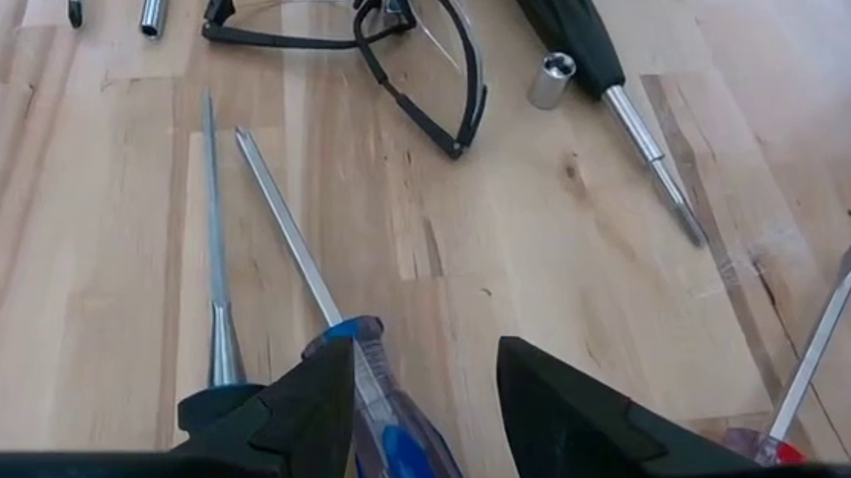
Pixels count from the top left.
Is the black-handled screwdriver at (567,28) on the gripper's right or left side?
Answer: Right
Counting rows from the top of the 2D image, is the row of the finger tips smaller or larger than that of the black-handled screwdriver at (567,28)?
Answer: Larger
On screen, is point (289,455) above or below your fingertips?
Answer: Below
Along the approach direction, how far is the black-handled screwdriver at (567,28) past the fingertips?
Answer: Approx. 0.163 metres
